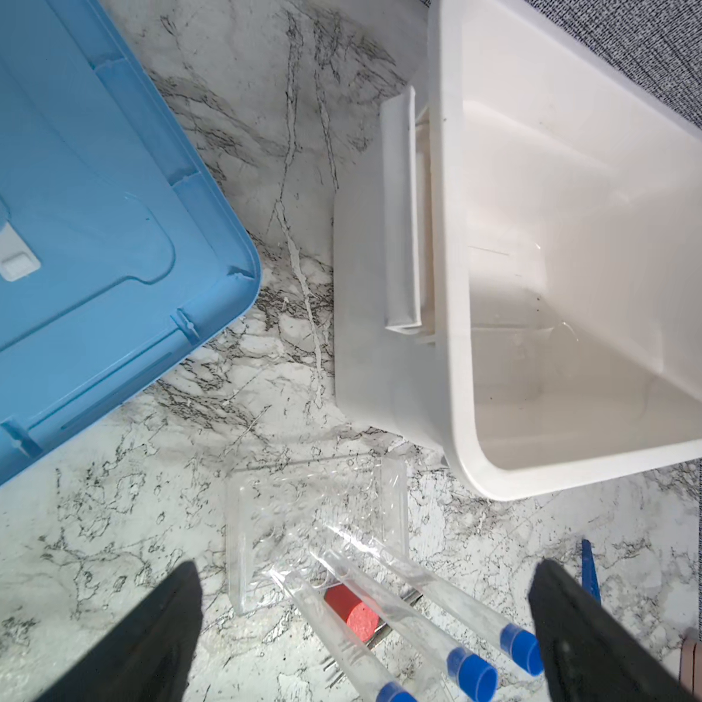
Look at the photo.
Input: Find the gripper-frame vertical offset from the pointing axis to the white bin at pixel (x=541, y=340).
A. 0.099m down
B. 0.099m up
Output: A.
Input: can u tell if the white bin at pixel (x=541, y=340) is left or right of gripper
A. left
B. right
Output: B.
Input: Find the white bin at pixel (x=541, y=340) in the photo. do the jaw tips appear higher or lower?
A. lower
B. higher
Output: A.
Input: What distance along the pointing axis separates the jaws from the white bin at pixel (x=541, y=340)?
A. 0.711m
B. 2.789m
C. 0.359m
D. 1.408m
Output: C.
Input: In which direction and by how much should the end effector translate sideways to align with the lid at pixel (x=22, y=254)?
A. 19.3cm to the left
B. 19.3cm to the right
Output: A.
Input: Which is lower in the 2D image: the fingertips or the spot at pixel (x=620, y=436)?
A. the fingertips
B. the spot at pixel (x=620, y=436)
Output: A.
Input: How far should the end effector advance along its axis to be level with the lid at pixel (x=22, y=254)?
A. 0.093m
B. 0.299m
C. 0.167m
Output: C.
